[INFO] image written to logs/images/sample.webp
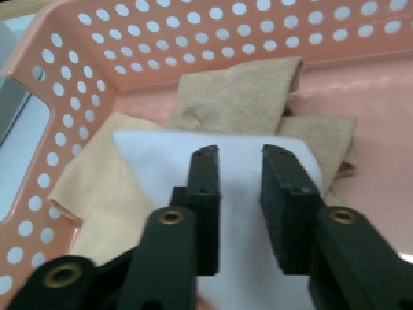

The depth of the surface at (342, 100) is 18.7 centimeters.
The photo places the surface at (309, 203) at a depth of 7.4 centimeters.
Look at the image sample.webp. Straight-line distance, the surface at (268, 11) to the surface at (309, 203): 14.8 centimeters.
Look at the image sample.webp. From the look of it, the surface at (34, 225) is 17.8 centimeters from the camera.
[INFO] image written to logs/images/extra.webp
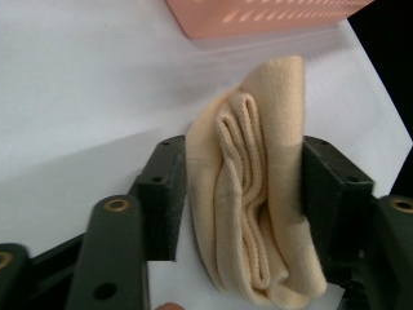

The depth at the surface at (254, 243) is 9.1 centimeters.
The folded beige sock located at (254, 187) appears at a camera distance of 9.3 centimeters.
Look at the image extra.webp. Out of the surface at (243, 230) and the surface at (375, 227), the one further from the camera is the surface at (243, 230).
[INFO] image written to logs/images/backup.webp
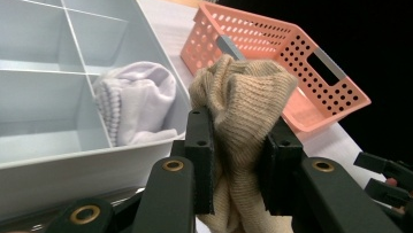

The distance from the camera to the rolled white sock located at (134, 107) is 17.5 centimeters.
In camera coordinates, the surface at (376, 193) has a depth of 29.6 centimeters.
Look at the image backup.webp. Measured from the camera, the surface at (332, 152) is 43.1 centimeters away.
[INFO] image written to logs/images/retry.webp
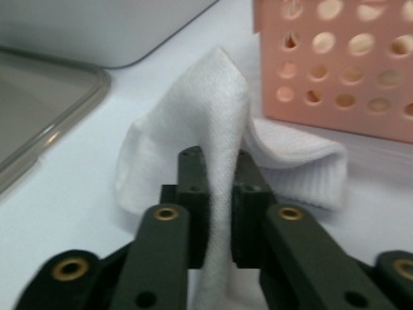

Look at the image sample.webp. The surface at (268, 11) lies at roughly 18.2 centimeters from the camera.
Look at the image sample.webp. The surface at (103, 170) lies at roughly 20.3 centimeters from the camera.
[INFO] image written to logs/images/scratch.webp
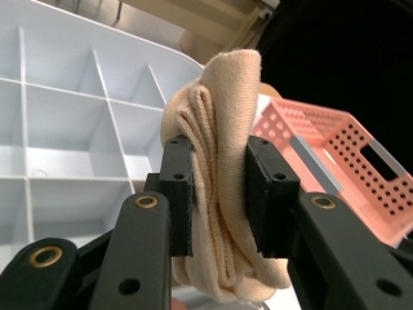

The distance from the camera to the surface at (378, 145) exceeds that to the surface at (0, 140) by 32.7 centimeters.
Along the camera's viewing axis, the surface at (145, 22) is 225.4 centimeters out.
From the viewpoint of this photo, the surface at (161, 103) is 27.4 centimeters away.
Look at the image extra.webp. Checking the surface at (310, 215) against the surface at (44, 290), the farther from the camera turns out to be the surface at (310, 215).
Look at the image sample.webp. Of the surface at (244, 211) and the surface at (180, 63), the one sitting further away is the surface at (180, 63).
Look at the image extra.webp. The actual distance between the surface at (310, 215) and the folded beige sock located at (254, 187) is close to 1.9 centimeters.
